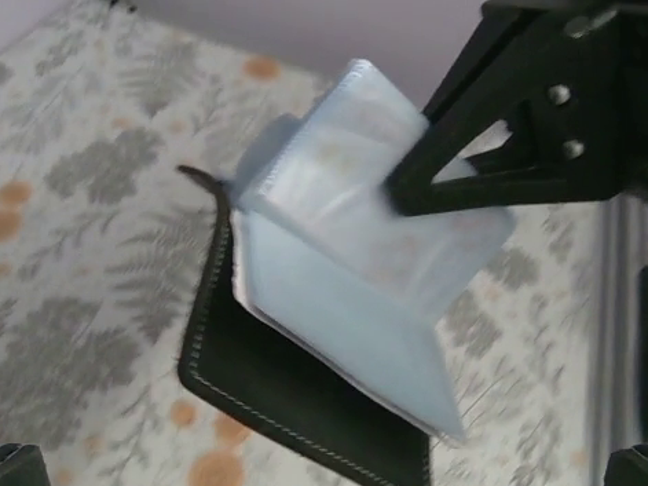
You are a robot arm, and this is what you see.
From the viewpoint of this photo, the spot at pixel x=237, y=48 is 770 mm away.
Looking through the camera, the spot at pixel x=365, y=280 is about 217 mm away.
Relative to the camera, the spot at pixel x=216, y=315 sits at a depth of 159 mm.
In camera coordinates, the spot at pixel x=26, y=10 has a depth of 708 mm.
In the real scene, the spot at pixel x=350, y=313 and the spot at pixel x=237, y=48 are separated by 649 mm, point to point.
